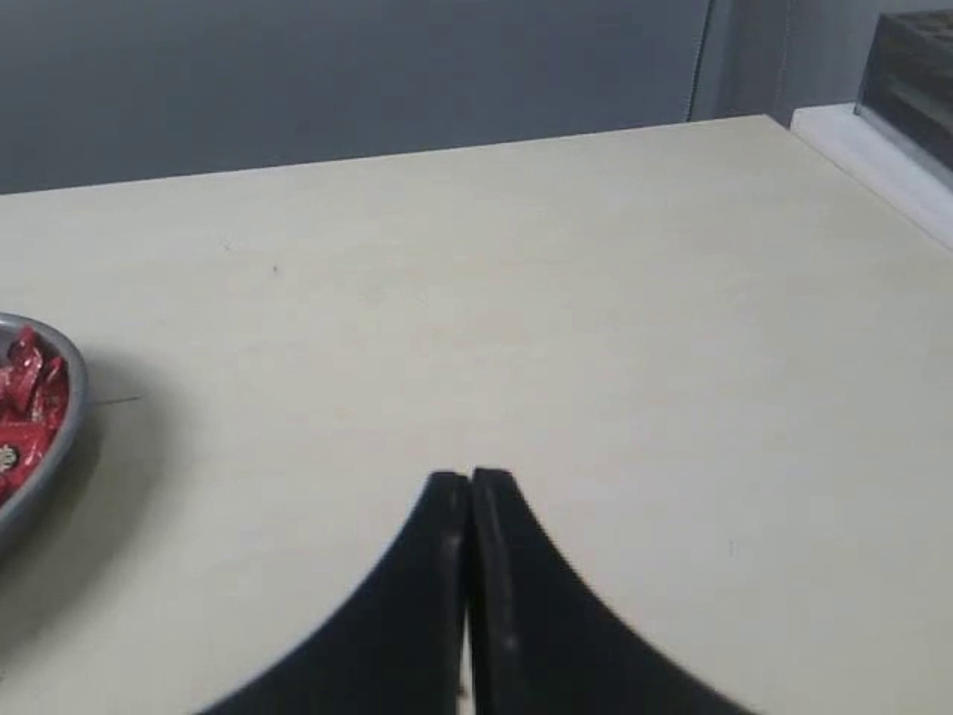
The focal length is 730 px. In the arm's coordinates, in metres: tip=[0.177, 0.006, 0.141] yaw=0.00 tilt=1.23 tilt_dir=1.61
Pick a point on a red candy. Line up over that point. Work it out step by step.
Red candy: pixel (34, 383)
Where the gripper would land: below the image
Offset right in the image ≈ -0.229 m
Offset up in the image ≈ 0.195 m
Image right, in the arm's axes = (cos(yaw), sin(yaw)) = (cos(0.00), sin(0.00)) = (1.000, 0.000)
Image up, in the arm's axes = (-sin(yaw), cos(yaw)) = (0.000, 1.000)
Move = offset right × image right + offset up × image up = -0.229 × (1.000, 0.000) + 0.195 × (0.000, 1.000) = (-0.229, 0.195) m
Target = tip + move = (0.177, 0.006) + (-0.229, 0.195) = (-0.052, 0.201) m
Length of the move = √((-0.229)² + 0.195²) = 0.301 m
Lined up to begin with (within 0.02 m)? 0.301 ≥ 0.02, so no
